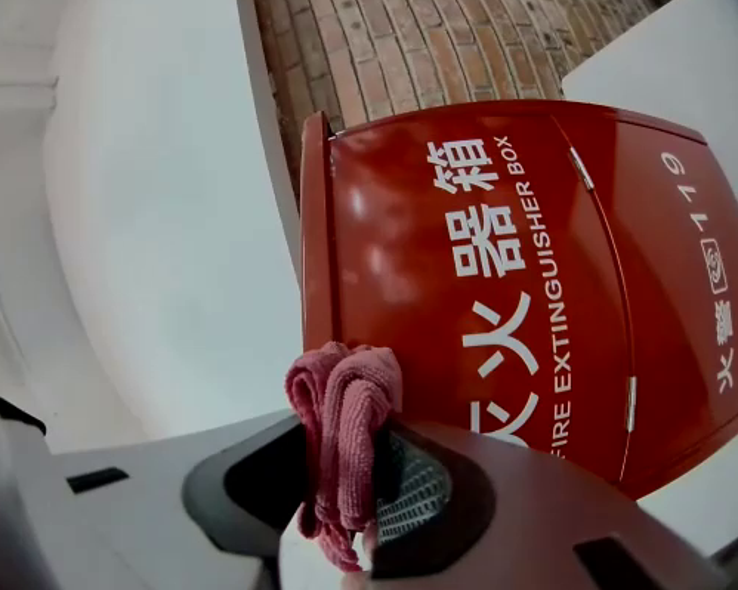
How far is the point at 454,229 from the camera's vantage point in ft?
0.438

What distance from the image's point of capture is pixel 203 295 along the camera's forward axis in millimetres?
487

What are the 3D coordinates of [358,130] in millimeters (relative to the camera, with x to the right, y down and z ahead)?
(-6, -137, 162)

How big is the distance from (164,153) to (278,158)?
0.316 meters

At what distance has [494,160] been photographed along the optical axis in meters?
0.136

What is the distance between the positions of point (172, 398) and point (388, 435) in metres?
1.158

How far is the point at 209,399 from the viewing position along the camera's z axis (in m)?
0.653

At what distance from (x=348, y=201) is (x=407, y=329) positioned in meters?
0.097

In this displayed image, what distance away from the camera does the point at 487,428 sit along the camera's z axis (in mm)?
112

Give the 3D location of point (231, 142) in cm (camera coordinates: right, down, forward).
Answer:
(-27.2, -31.5, 35.1)

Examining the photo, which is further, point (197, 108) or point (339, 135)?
point (197, 108)

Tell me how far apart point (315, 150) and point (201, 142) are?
0.433 m

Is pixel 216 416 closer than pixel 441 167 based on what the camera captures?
No

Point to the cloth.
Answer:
[345, 420]

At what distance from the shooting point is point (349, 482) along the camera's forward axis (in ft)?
0.252

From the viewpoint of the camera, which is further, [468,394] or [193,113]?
[193,113]

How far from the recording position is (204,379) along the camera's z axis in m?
0.610

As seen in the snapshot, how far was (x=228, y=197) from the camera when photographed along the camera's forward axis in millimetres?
393
